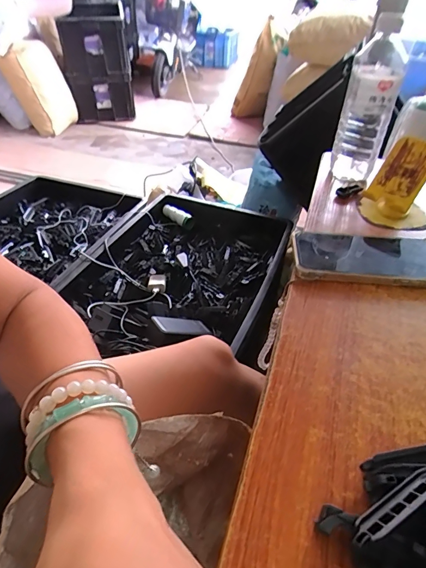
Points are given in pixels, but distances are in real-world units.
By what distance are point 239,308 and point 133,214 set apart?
1.474ft

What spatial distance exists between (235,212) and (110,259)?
15.45 inches

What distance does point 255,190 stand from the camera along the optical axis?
117.2 centimetres

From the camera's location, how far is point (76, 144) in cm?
239.1

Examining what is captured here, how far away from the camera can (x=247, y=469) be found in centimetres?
24.8

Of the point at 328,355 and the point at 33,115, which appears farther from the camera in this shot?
the point at 33,115

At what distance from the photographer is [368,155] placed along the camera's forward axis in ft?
1.92

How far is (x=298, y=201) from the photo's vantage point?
3.551 feet

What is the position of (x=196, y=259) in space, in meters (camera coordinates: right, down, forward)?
(-0.044, -0.066, 1.009)

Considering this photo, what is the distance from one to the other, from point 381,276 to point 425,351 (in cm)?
9.1

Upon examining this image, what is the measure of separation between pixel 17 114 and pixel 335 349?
2.71m

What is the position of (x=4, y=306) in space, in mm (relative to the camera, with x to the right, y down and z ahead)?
(-141, 15, 256)

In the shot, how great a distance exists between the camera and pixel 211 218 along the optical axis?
112.7 cm

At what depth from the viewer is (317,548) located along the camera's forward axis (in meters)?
0.21

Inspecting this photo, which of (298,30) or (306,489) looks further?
(298,30)

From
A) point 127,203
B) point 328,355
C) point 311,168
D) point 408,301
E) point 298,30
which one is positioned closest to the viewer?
point 328,355

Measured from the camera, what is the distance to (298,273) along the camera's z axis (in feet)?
1.32

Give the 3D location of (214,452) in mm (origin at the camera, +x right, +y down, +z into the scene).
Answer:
(2, 139, 315)

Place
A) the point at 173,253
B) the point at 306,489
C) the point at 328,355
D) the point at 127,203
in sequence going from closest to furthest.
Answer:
the point at 306,489 < the point at 328,355 < the point at 173,253 < the point at 127,203

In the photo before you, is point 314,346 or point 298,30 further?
point 298,30

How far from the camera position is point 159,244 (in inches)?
40.97

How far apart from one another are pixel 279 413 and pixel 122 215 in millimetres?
927

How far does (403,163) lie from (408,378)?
303mm
